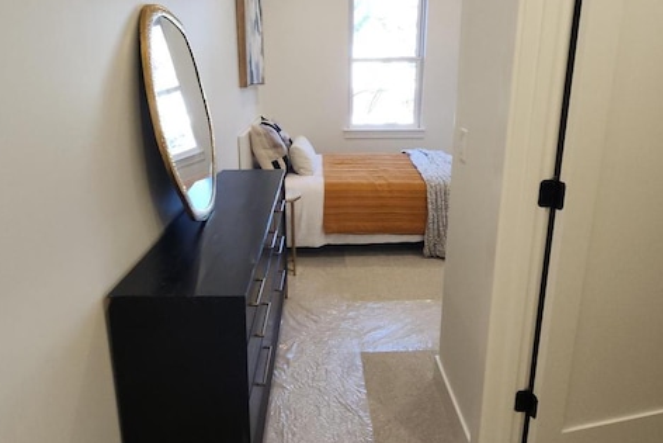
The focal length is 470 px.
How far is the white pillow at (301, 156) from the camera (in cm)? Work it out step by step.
Endpoints: (302, 136), (302, 176)
Actual size ≈ 32.2 cm
Apparent size = 176 - 136 = 40 px
Depth = focal length * actual size / apparent size = 470 * 32.2 / 40 = 378.4 cm
